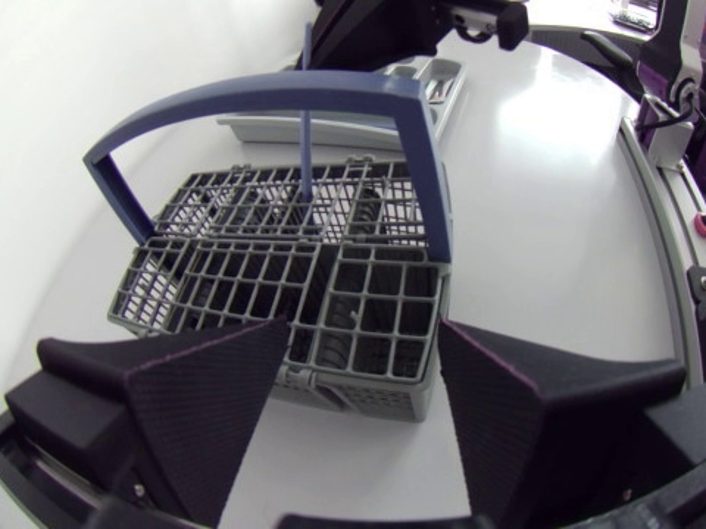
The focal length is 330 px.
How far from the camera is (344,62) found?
0.497 ft

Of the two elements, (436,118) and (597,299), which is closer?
(597,299)

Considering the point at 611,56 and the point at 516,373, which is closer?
the point at 516,373

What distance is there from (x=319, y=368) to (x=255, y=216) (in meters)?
0.116

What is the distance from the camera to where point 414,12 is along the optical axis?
0.134 metres

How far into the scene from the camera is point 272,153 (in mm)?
476

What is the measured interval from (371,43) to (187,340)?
0.162 meters

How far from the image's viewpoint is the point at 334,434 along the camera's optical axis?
0.232m

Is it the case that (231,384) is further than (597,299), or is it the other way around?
(597,299)

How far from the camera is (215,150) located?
52.9cm

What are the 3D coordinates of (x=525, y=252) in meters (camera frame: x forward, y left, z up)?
(0.288, -0.164, 0.010)

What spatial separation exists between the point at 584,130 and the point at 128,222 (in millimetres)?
562

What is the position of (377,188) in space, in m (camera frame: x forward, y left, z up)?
(0.208, -0.015, 0.048)

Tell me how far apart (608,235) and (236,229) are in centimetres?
34.8

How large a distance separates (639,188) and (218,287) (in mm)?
451

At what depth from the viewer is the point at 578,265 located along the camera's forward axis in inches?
10.43

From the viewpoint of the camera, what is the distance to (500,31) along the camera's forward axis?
0.117 metres

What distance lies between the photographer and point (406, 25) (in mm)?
143

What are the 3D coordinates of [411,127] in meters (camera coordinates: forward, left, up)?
(0.103, -0.019, 0.046)

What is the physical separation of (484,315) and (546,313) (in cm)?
5.5

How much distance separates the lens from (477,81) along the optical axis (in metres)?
0.507

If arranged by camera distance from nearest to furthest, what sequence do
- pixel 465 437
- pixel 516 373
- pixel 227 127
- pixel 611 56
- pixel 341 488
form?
pixel 516 373 < pixel 465 437 < pixel 341 488 < pixel 227 127 < pixel 611 56

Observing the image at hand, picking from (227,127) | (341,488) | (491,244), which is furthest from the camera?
(227,127)
